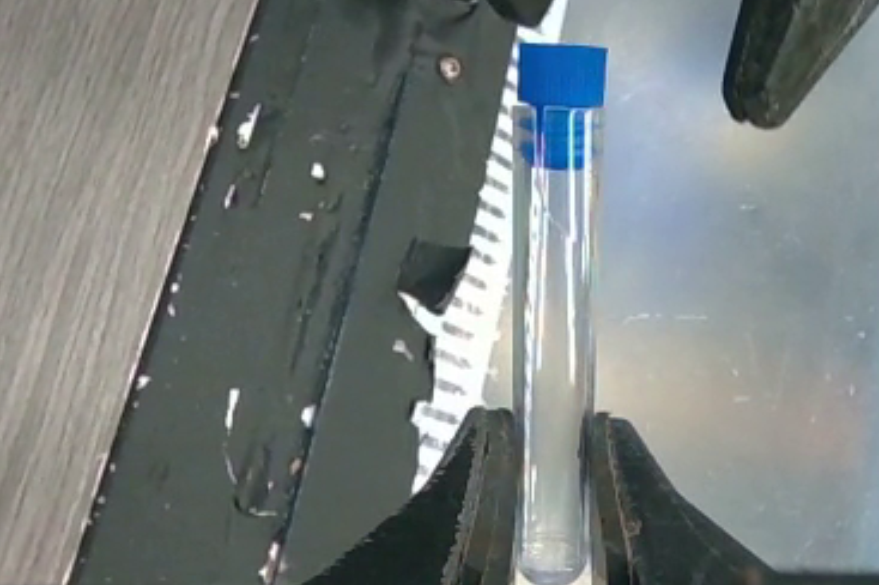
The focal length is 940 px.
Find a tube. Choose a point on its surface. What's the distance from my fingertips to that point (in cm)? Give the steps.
Where the fingertips would meet: pixel (551, 422), depth ~ 14.9 cm
Tube: pixel (561, 80), depth ~ 12.7 cm
Forward = object depth - fingertip depth = 12.7 - 14.9 = -2.2 cm
Right of the fingertips ~ 0.2 cm
Down from the fingertips ~ -4.9 cm
Straight-line distance = sqrt(forward**2 + right**2 + down**2) = sqrt((-2.2)**2 + 0.2**2 + (-4.9)**2) = 5.4 cm
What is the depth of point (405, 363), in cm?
35.1
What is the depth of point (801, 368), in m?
0.529
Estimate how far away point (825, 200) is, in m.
0.564
